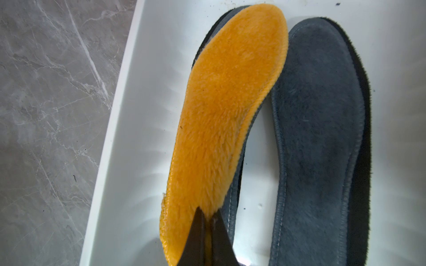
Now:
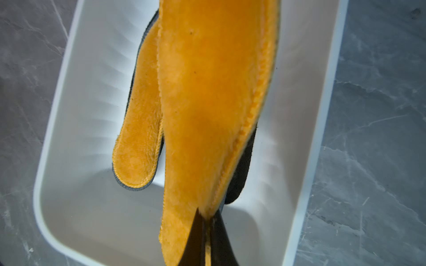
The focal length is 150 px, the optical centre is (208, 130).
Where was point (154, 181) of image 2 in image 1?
hidden
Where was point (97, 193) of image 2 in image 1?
out of view
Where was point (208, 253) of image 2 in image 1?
on the gripper
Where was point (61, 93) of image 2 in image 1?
[110, 153]
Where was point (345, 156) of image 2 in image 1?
out of view
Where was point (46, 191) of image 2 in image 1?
out of view
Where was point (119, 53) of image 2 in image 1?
[168, 88]
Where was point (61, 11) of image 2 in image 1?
[88, 43]
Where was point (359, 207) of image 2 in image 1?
out of view
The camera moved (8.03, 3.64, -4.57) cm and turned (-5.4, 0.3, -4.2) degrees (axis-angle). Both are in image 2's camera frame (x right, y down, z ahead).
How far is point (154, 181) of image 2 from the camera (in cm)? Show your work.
In image 1: hidden, so can't triangulate
Depth ≈ 20.9 cm
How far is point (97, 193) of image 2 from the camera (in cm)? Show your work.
In image 1: out of view, so can't triangulate
Depth ≈ 19.6 cm
